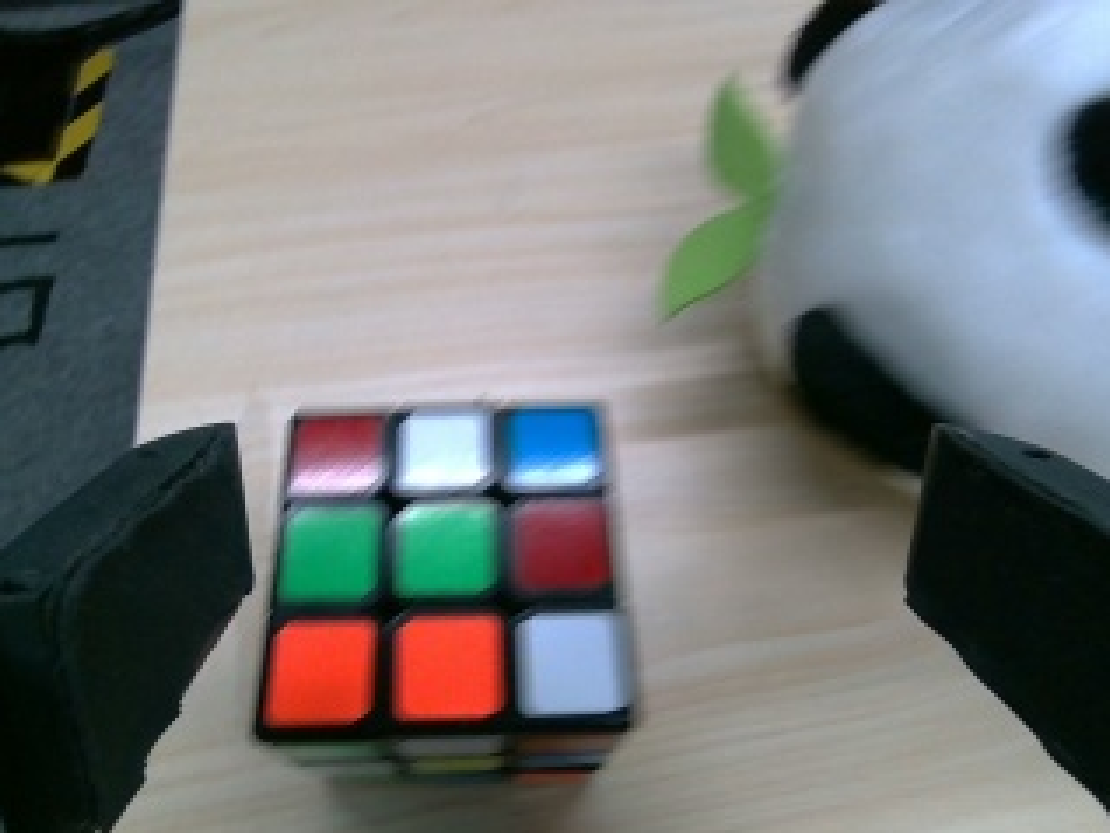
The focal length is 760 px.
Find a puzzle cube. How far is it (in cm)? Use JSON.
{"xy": [449, 656], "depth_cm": 11.3}
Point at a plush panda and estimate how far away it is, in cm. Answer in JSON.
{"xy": [1006, 285], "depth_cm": 12.8}
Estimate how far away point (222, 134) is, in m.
0.261
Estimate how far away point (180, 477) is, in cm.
8.4
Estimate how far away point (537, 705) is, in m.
0.109
